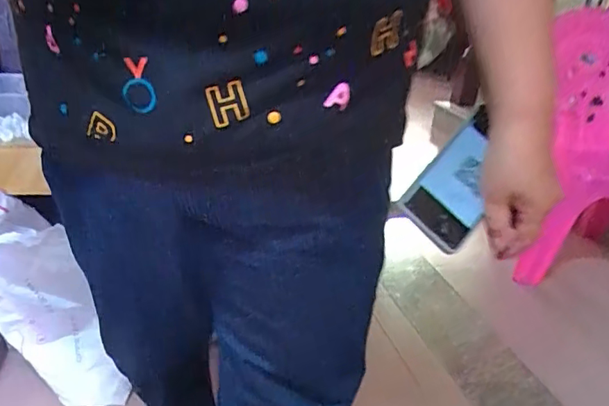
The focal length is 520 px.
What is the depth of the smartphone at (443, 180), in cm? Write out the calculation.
Edges: (486, 109), (393, 216)
Physical size parallel to the image plane ≈ 14.2 cm
Apparent size = √((486 - 393)² + (216 - 109)²) = 142 px
Distance = focal length × physical size / apparent size = 520 × 14.2 / 142 = 52.0 cm
